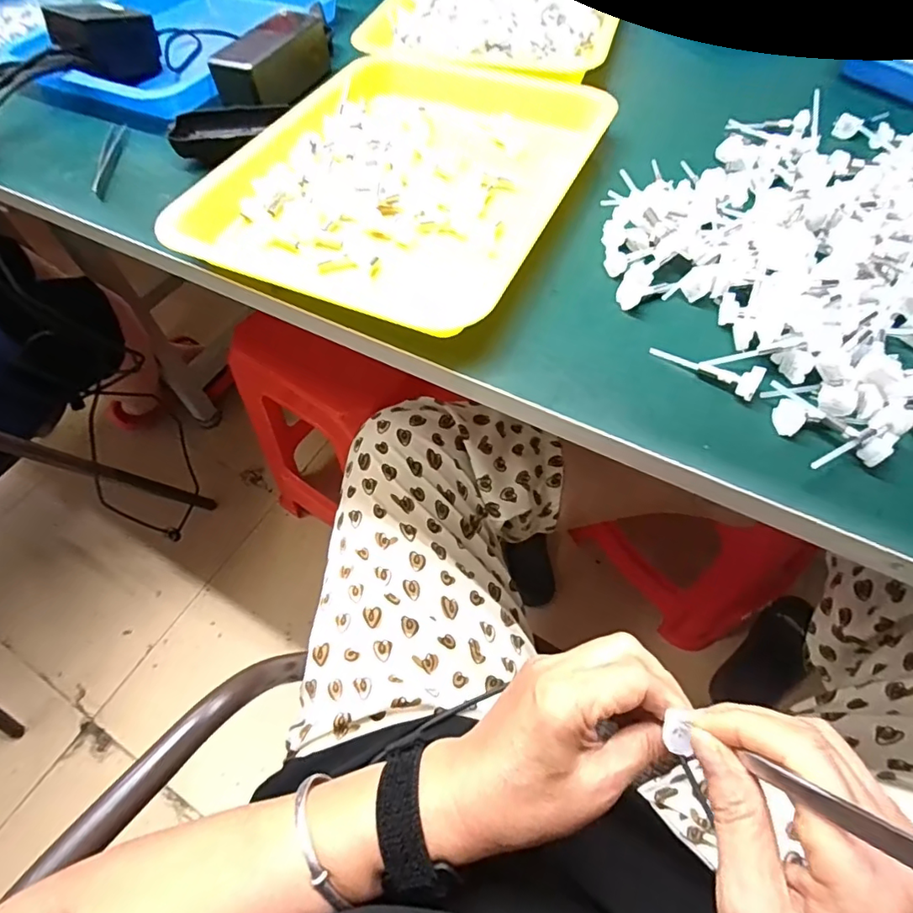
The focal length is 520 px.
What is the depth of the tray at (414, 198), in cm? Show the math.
Endpoints: (156, 235), (616, 102)
Physical size ≈ 39.6 cm
Apparent size = √((616 - 156)² + (235 - 102)²) = 479 px
Distance = focal length · physical size / apparent size = 520 · 39.6 / 479 = 43.0 cm
